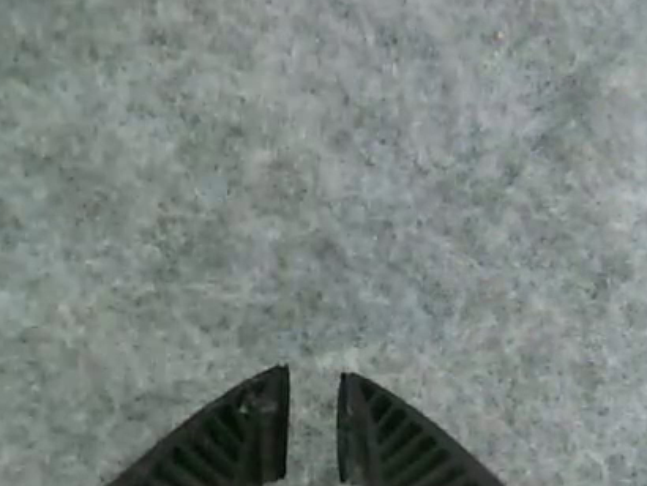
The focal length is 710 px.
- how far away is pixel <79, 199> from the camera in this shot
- 13.5 centimeters
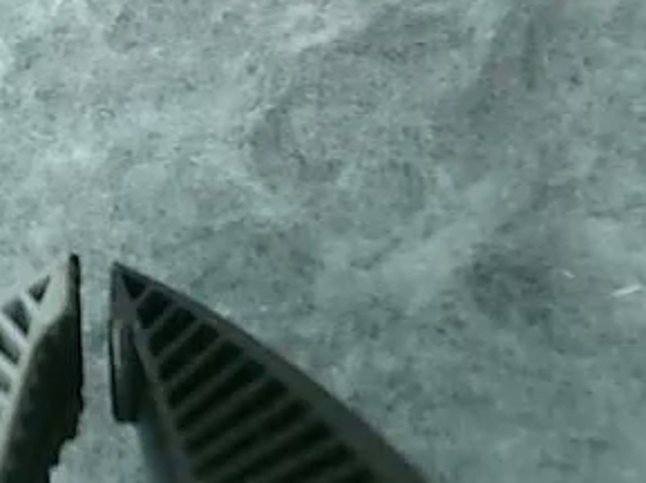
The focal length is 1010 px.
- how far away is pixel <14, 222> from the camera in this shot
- 17.3 centimeters
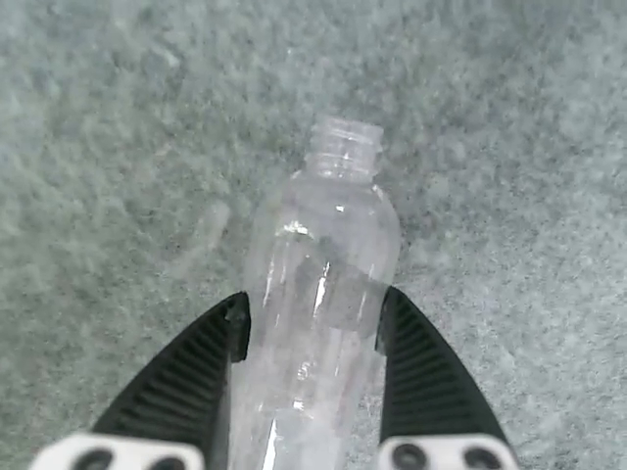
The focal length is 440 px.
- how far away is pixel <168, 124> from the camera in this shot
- 12.9 centimeters
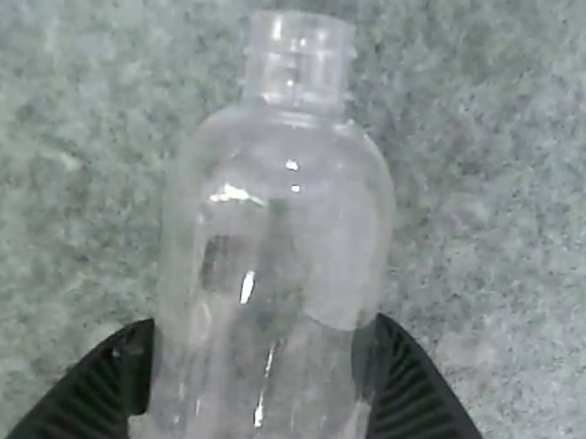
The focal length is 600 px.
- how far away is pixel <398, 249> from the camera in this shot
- 13.9 centimeters
